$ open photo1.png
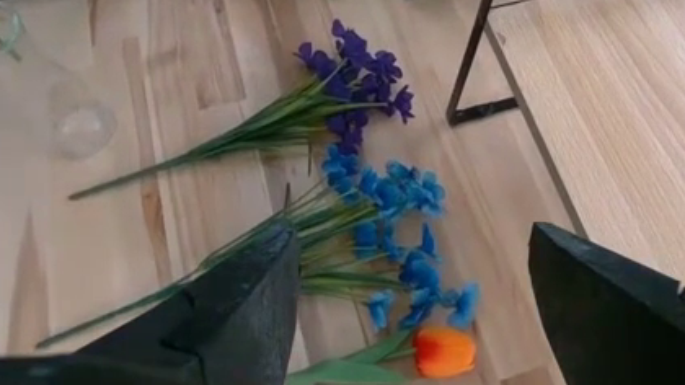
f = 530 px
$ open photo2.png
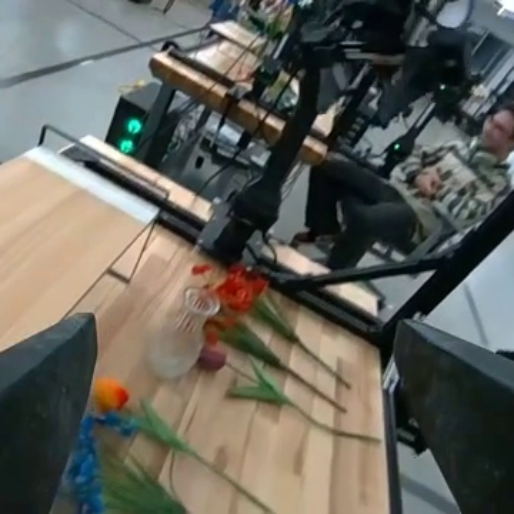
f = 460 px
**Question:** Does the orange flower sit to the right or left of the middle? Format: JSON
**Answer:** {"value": "left"}

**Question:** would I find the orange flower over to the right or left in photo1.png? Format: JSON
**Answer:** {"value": "right"}

